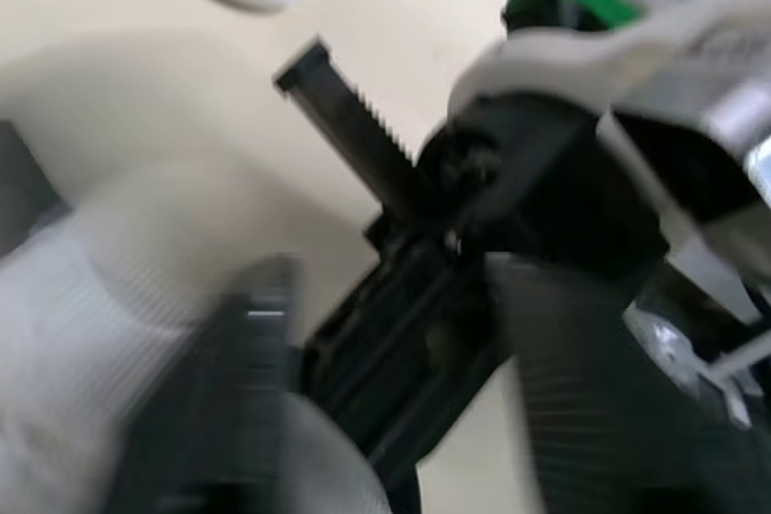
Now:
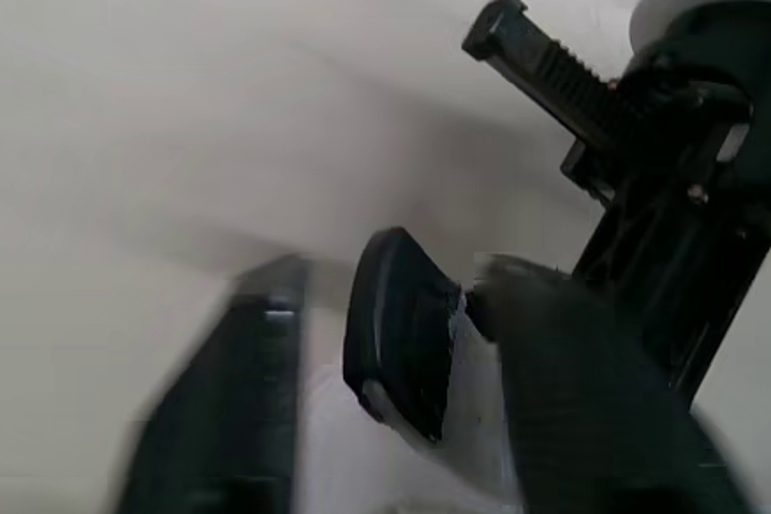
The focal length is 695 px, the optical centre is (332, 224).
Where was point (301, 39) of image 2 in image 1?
[162, 94]
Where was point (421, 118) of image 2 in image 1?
[258, 191]
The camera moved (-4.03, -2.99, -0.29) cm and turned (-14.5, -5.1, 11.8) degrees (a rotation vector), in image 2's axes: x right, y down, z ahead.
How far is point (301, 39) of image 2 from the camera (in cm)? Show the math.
In image 1: (162, 94)
Lens distortion: small
Without the rotation = (162, 94) rotated by (14.5, 5.1, -11.8) degrees = (173, -61)
Disparity in x = 173 - 301 = -128 px
Pixels from centre = 173 - 332 = -159 px
Depth = (focal length * move right - pixels from centre * move ahead) / disparity = (695 * (-4.03) - (-159) * (-0.29)) / (-128) = (-2800.85 - 46.11) / (-128) = -2846.96 / (-128) = 22.2 cm
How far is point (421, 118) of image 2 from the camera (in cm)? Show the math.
In image 1: (258, 191)
Lens distortion: small
Without the rotation = (258, 191) rotated by (14.5, 5.1, -11.8) degrees = (294, 21)
Disparity in x = 294 - 421 = -127 px
Pixels from centre = 294 - 332 = -38 px
Depth = (focal length * move right - pixels from centre * move ahead) / disparity = (695 * (-4.03) - (-38) * (-0.29)) / (-127) = (-2800.85 - 11.02) / (-127) = -2811.87 / (-127) = 22.1 cm
